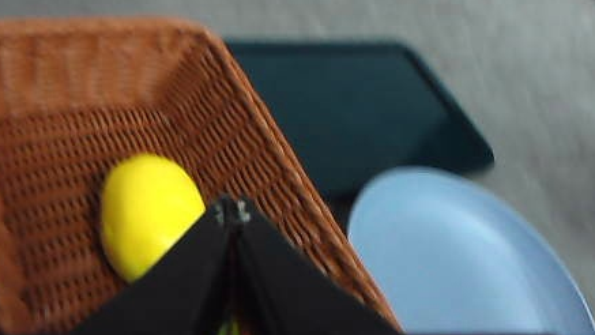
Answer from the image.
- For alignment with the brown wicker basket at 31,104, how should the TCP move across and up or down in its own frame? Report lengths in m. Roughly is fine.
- 0.13 metres left; 0.07 metres down
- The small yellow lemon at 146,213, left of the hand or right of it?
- Left
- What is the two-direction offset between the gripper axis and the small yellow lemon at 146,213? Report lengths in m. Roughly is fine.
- 0.04 metres left; 0.09 metres down
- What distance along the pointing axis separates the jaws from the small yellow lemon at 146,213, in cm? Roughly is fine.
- 16 centimetres
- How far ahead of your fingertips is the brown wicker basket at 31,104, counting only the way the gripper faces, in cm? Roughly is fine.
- 25 centimetres
